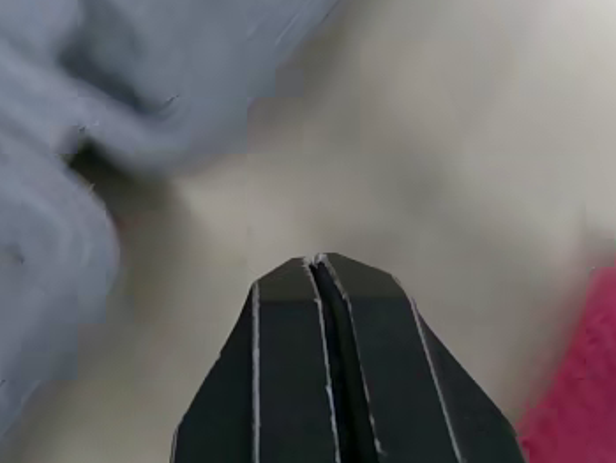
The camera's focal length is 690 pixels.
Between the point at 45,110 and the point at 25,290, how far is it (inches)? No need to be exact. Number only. 1
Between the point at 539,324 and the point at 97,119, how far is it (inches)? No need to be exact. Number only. 3
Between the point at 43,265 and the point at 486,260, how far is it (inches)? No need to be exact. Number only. 3
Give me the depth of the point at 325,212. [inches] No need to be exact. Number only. 5
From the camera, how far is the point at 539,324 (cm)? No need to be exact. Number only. 12
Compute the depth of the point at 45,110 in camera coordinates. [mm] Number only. 109
